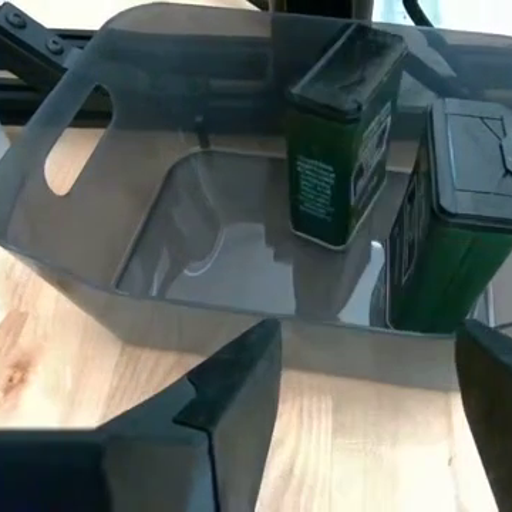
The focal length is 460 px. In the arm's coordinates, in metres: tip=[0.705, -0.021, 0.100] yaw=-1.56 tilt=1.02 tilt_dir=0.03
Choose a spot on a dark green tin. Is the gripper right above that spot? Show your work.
Dark green tin: pixel (343, 94)
Spot straight below the gripper: (355, 447)
Gap right in the image: about -0.004 m
Gap up in the image: about 0.098 m
Image right, in the arm's axes = (cos(yaw), sin(yaw)) = (cos(-1.56), sin(-1.56)) = (0.011, -1.000)
Image up, in the arm's axes = (-sin(yaw), cos(yaw)) = (1.000, 0.011)
Move = gap right * image right + gap up * image up = -0.004 * (0.011, -1.000) + 0.098 * (1.000, 0.011) = (0.098, 0.005) m
Goal = tip + move = (0.705, -0.021) + (0.098, 0.005) = (0.803, -0.016) m
Distance to move = sqrt(0.098^2 + 0.005^2) = 0.098 m
Lined up (within 0.02 m)? 0.098 >= 0.02, so no
